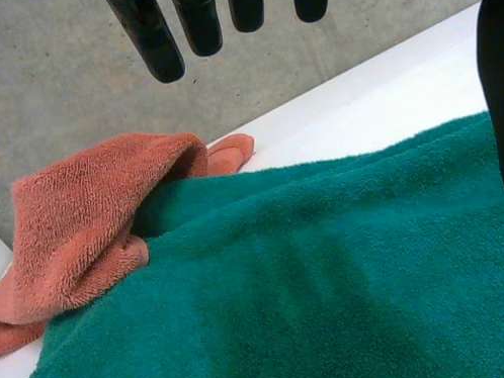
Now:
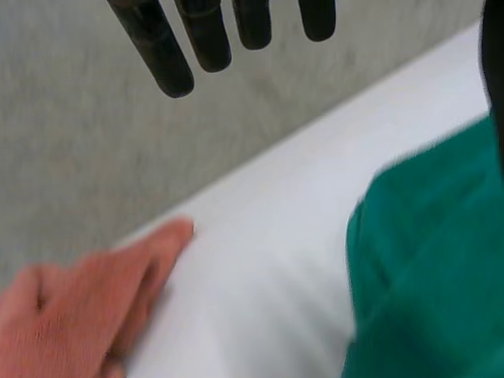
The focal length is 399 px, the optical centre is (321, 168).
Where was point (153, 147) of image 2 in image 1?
[209, 70]
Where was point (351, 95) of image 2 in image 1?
[407, 36]
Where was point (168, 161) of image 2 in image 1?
[223, 86]
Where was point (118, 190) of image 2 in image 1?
[173, 111]
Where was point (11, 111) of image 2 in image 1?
[76, 19]
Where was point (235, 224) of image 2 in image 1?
[297, 142]
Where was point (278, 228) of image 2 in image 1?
[347, 141]
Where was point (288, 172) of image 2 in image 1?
[348, 99]
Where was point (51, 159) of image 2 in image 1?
[111, 72]
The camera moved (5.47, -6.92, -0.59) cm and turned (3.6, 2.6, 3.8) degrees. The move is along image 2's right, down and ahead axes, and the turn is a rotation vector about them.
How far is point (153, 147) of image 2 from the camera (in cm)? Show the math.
Same point in image 1: (209, 70)
Lens distortion: small
Corrected for the turn = (209, 70) rotated by (-3.6, -2.6, -3.8) degrees = (185, 103)
Disparity in y = 103 − 147 = -44 px
Pixels from centre = 103 − 168 = -65 px
Depth = (focal length × move down − pixels from centre × move ahead) / disparity = (399 × (-6.92) − (-65) × (-0.59)) / (-44) = (-2761.08 − 38.35) / (-44) = -2799.43 / (-44) = 63.6 cm
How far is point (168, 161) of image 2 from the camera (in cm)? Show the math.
Same point in image 1: (223, 86)
Lens distortion: small
Corrected for the turn = (223, 86) rotated by (-3.6, -2.6, -3.8) degrees = (200, 118)
Disparity in y = 118 − 161 = -43 px
Pixels from centre = 118 − 168 = -50 px
Depth = (focal length × move down − pixels from centre × move ahead) / disparity = (399 × (-6.92) − (-50) × (-0.59)) / (-43) = (-2761.08 − 29.5) / (-43) = -2790.58 / (-43) = 64.9 cm
